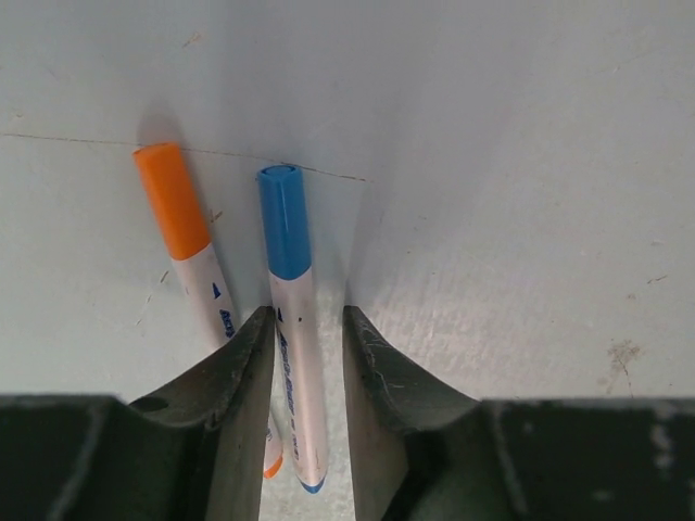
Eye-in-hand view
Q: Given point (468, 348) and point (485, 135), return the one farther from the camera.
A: point (468, 348)
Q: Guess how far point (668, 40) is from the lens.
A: 12.2cm
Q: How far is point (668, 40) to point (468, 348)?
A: 10.2cm
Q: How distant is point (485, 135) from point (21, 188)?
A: 13.0cm
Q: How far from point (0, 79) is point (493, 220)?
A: 13.9cm
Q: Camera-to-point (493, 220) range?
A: 14.1cm
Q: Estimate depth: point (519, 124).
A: 12.9cm
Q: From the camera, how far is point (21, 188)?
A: 12.5cm
